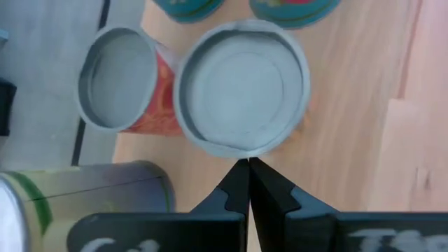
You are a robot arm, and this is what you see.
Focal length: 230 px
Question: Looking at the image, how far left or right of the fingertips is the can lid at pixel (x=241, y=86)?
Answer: Left 3 mm.

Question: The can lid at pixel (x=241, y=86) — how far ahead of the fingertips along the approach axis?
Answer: 8 mm.

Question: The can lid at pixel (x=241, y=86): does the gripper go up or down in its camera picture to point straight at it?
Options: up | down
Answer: up

